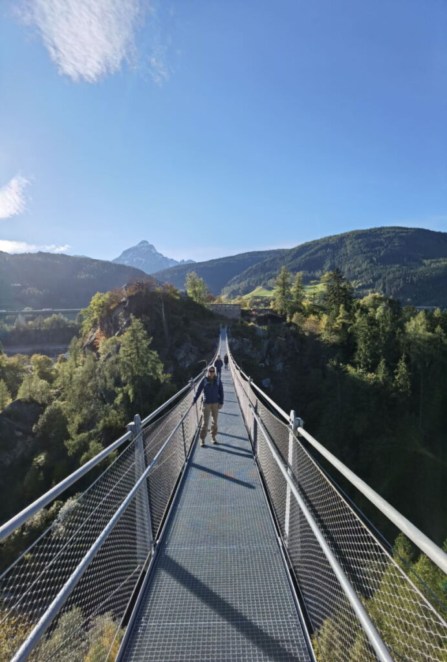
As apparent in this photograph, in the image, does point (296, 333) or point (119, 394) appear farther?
point (296, 333)

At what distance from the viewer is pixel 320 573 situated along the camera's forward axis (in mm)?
3436

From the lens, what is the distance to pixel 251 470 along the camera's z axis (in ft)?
17.4

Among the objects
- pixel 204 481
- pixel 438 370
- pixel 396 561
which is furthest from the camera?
pixel 438 370

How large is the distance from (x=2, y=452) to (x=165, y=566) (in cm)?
3373

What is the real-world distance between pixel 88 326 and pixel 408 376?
4312cm

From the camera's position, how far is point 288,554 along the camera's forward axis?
3.37 m

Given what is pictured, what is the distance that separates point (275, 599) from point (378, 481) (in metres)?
33.7

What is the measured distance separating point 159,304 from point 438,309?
3461 cm

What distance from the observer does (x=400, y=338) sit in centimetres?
3572

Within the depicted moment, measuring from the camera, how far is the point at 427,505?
29.6 m

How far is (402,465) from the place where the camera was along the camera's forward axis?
1246 inches

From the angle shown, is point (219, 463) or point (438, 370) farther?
point (438, 370)

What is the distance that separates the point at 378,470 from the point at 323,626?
33.9 m

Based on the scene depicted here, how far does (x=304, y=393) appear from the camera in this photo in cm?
3825

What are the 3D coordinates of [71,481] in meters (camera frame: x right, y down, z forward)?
(-0.92, 0.91, 1.91)

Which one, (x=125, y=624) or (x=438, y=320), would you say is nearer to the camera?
(x=125, y=624)

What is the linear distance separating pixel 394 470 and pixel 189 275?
1513 inches

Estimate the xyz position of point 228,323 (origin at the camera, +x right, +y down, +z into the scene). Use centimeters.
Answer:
(61, -100, 4269)

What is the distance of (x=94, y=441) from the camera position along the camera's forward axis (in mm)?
25547

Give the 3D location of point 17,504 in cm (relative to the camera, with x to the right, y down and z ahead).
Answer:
(-1682, 1420, 2584)

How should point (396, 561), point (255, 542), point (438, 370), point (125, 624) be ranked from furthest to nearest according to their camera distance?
point (438, 370) → point (255, 542) → point (125, 624) → point (396, 561)

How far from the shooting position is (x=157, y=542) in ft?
11.6
